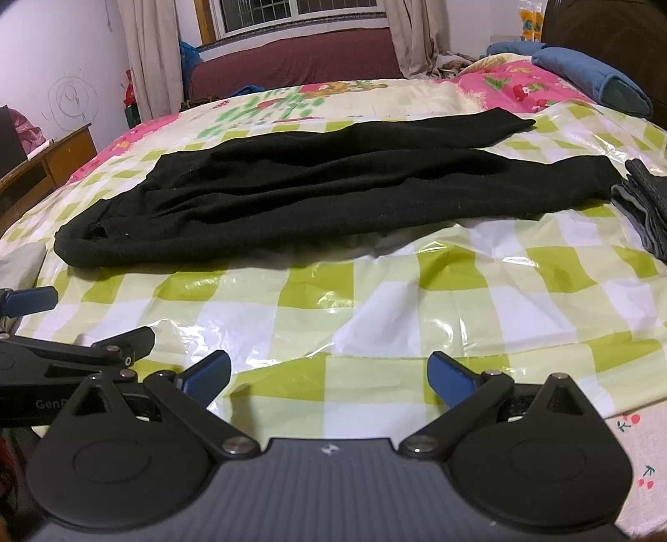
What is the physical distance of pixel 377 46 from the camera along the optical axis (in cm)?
155.3

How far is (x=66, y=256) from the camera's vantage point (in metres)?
0.25

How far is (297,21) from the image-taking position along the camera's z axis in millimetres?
1577

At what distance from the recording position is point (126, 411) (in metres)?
0.06

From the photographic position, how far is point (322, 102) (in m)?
0.71

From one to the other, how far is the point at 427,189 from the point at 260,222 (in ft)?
0.58

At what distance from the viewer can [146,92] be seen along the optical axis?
1712 millimetres

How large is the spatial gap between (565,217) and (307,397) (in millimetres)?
302

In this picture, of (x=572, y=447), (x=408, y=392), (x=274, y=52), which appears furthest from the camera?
(x=274, y=52)

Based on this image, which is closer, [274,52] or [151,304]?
[151,304]

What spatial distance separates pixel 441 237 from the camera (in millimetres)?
243

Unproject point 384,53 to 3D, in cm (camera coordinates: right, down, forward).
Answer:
(35.3, -149.3, 157.4)

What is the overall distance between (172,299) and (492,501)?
24.0cm

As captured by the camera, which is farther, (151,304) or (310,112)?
(310,112)

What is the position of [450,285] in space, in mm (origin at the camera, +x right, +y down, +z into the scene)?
(84, 1, 205)

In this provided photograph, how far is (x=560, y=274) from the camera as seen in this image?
0.20 meters

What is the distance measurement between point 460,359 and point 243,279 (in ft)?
0.57

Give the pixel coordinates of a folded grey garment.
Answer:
(646,209)
